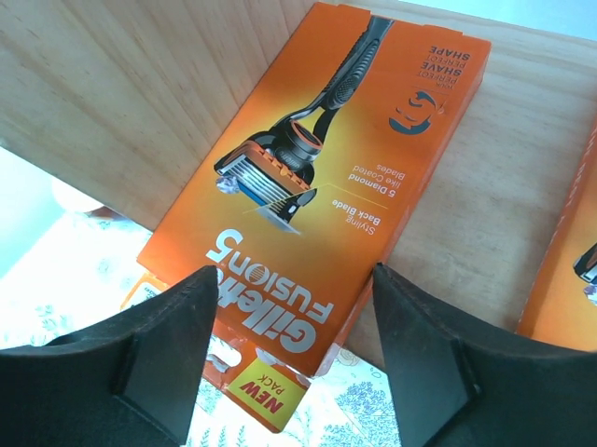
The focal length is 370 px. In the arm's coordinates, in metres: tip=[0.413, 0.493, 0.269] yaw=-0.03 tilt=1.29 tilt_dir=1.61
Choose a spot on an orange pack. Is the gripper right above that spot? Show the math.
Orange pack: at (301, 199)
Spot straight below the gripper: (298, 278)
Error right in the image ~ 0.002 m
Error up in the image ~ 0.036 m
Image right, in the arm's axes = (cos(yaw), sin(yaw)) = (cos(-0.03), sin(-0.03)) = (1.000, -0.030)
Image up, in the arm's axes = (-sin(yaw), cos(yaw)) = (0.030, 1.000)
Move = error right * image right + error up * image up = 0.002 * (1.000, -0.030) + 0.036 * (0.030, 1.000) = (0.003, 0.036) m
Target = tip + move = (0.413, 0.493) + (0.003, 0.036) = (0.416, 0.529) m
Distance to move = sqrt(0.003**2 + 0.036**2) = 0.036 m
Lined up (within 0.02 m)? 0.036 >= 0.02, so no
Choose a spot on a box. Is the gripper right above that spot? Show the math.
Box: at (561, 311)
Spot straight below the gripper: (298, 278)
Error right in the image ~ 0.097 m
Error up in the image ~ -0.017 m
Image right, in the arm's axes = (cos(yaw), sin(yaw)) = (cos(-0.03), sin(-0.03)) = (1.000, -0.030)
Image up, in the arm's axes = (-sin(yaw), cos(yaw)) = (0.030, 1.000)
Move = error right * image right + error up * image up = 0.097 * (1.000, -0.030) + (-0.017) * (0.030, 1.000) = (0.096, -0.020) m
Target = tip + move = (0.413, 0.493) + (0.096, -0.020) = (0.509, 0.473) m
Distance to move = sqrt(0.096**2 + (-0.020)**2) = 0.098 m
Lined up (within 0.02 m)? 0.098 >= 0.02, so no
